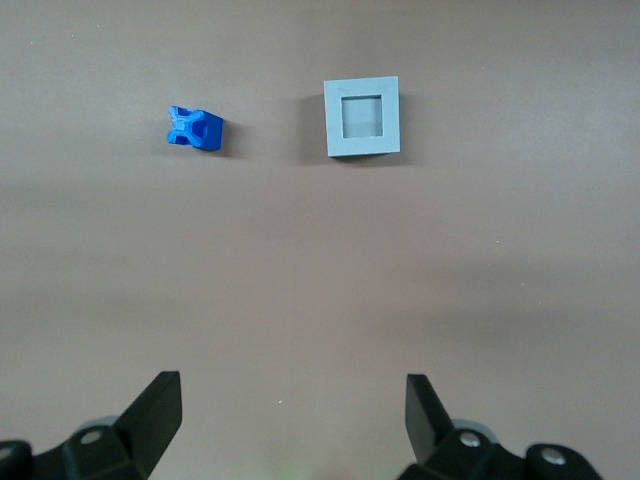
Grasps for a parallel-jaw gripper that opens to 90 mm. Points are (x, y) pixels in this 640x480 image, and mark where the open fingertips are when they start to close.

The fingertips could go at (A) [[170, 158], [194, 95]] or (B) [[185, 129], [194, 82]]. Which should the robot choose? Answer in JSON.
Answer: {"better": "A", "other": "finger_hits_object"}

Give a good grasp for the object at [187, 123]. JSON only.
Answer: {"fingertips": [[189, 152], [191, 103]]}

